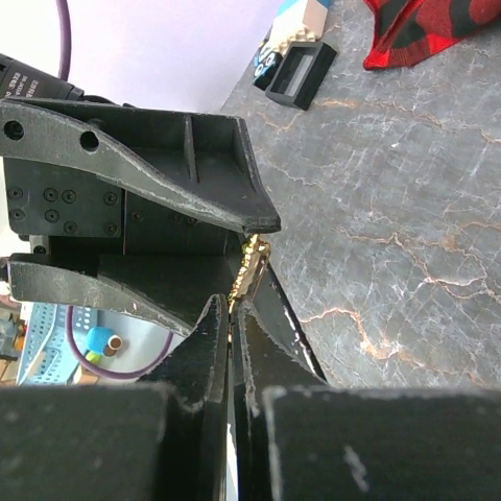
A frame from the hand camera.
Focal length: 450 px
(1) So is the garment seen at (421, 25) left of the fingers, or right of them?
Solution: right
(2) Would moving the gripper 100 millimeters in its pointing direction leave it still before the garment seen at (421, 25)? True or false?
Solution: true
